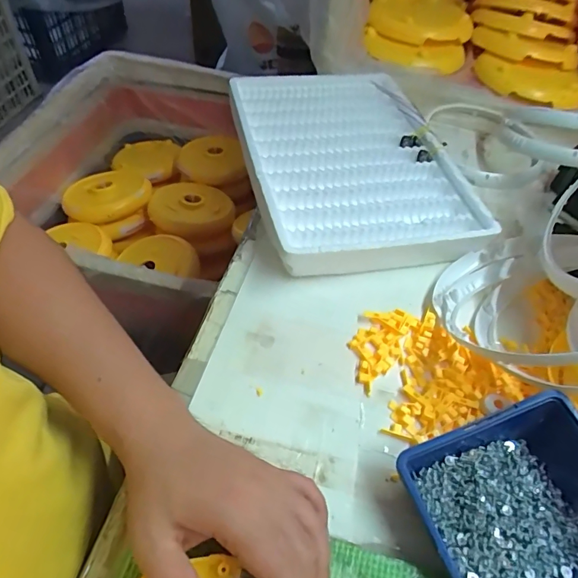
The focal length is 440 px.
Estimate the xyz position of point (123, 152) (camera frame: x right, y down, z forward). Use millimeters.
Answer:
(-447, -368, 1177)

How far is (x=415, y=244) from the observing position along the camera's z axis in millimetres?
447

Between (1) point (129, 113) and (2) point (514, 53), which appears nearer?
(2) point (514, 53)

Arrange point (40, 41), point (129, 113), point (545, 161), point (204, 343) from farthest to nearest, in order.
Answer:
point (40, 41) → point (129, 113) → point (545, 161) → point (204, 343)

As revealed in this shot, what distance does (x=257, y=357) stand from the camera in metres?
0.396

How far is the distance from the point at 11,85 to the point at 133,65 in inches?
46.74

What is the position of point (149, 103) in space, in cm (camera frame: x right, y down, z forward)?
(-36.9, -49.1, 115.3)

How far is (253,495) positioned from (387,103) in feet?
1.870

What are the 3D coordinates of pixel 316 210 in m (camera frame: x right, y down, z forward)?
(0.030, -0.087, 0.483)

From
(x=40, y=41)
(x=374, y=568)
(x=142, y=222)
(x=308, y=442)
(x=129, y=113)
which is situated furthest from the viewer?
(x=40, y=41)

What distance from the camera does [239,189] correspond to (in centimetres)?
104.7

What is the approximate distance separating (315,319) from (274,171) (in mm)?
196

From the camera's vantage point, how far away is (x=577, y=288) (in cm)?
37.5

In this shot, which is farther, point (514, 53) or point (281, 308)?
point (514, 53)

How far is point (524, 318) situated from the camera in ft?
1.506

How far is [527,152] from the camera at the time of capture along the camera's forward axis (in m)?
0.559

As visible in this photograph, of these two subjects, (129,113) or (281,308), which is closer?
(281,308)

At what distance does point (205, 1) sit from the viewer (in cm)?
169.6

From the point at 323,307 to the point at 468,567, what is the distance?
237 mm

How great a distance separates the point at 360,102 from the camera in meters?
0.640

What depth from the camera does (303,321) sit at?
42.1 centimetres

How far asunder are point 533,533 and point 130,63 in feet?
4.143

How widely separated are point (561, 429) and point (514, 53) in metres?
0.675
